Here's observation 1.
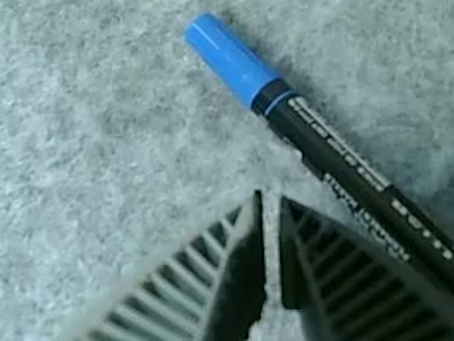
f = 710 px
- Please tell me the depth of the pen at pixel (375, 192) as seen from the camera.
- 5.6 in
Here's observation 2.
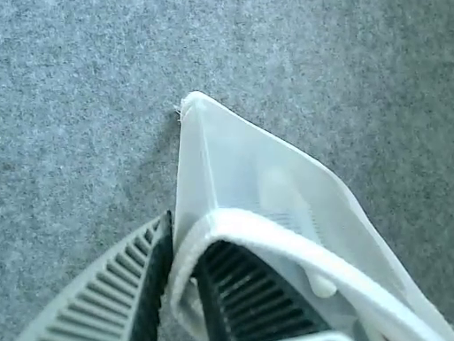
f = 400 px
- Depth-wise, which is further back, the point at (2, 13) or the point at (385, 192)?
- The point at (385, 192)
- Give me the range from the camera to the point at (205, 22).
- 11.1 in
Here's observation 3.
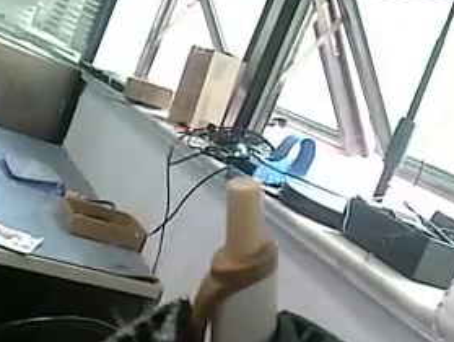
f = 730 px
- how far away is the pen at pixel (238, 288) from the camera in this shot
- 4.7 in
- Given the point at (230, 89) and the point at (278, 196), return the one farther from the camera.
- The point at (230, 89)
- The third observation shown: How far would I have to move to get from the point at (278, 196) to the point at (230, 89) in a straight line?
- 24.7 in
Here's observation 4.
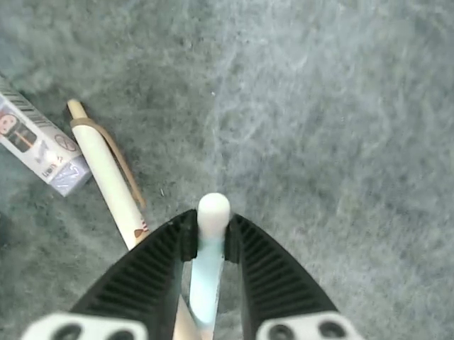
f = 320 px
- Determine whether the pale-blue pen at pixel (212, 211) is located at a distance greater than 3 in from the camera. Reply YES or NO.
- YES
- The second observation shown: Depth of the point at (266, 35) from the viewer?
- 11.5 in
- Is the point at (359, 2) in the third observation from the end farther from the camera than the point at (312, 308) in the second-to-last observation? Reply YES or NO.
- NO
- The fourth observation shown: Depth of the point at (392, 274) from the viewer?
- 6.5 in
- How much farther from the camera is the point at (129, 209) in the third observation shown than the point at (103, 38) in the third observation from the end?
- 53.7 in
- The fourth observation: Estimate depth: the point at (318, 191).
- 6.1 in
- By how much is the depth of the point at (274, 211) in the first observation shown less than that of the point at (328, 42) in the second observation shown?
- 5.8 in
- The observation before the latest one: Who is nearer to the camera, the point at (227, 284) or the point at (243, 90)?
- The point at (227, 284)
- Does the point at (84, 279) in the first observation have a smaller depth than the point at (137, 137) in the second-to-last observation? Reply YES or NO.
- YES
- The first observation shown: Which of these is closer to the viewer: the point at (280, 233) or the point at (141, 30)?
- The point at (280, 233)
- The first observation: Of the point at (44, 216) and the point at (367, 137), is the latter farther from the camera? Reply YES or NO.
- NO
